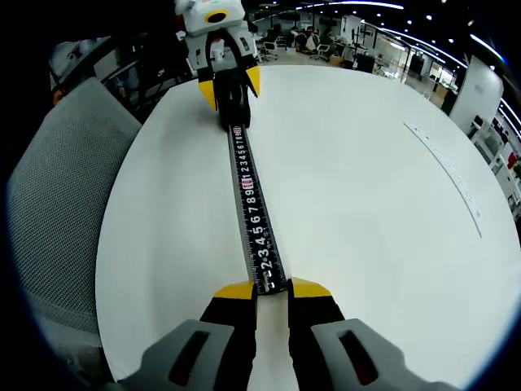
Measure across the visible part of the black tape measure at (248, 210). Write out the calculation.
Actual span ≈ 2.5 cm
Edge pixels: (238, 213), (265, 206)
Apparent span = √((265 − 238)² + (213 − 206)²) = 28 px
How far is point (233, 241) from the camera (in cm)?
14.8
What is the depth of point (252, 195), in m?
0.161
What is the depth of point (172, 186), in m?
0.186
